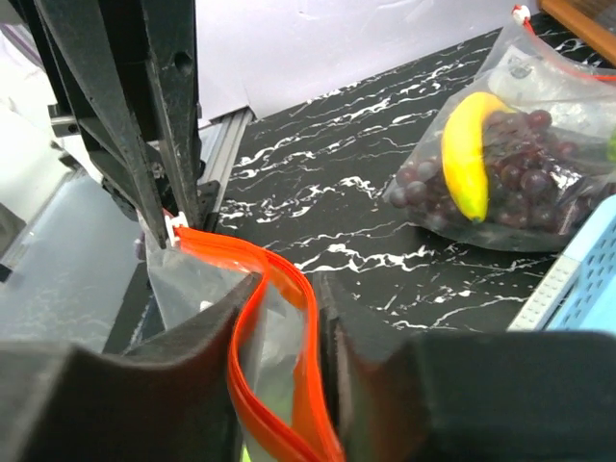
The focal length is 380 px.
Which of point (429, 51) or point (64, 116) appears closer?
point (64, 116)

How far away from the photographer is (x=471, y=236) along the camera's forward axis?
1.094ft

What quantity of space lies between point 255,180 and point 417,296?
328mm

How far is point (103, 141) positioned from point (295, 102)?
58.3 centimetres

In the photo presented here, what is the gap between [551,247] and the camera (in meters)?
0.29

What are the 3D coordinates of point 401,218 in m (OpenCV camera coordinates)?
(0.102, -0.017, 0.413)

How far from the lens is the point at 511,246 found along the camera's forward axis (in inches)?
12.56

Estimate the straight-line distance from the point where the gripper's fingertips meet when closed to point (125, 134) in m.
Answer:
0.09

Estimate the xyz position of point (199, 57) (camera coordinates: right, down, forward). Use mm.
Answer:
(-197, -320, 679)

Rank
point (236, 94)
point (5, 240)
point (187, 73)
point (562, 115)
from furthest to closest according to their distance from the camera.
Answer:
point (5, 240) → point (236, 94) → point (562, 115) → point (187, 73)

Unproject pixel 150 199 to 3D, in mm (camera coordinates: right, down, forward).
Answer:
(-71, -16, 170)

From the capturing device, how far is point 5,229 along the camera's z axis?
34.36 inches

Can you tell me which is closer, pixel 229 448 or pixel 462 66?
pixel 229 448

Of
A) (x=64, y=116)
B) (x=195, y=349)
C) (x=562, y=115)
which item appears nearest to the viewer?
(x=195, y=349)

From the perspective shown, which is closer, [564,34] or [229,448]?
[229,448]

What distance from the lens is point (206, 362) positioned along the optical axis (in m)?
0.07

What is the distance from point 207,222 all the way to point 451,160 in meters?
0.36

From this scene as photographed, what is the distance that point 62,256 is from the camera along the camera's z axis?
698mm

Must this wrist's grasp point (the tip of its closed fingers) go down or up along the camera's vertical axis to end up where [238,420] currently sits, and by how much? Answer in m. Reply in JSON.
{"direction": "down", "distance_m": 0.030}

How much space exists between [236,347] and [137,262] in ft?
1.78

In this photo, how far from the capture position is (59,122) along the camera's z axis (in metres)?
0.20

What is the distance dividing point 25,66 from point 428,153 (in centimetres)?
43.9

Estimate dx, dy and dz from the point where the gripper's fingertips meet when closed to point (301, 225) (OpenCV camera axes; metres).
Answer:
(-0.001, -0.028, 0.323)

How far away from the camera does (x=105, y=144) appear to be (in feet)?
0.59

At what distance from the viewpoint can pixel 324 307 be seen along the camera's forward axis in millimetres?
102

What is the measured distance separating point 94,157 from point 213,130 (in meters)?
0.59

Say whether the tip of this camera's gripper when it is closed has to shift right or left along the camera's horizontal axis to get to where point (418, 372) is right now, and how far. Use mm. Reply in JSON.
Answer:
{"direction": "right", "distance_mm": 17}
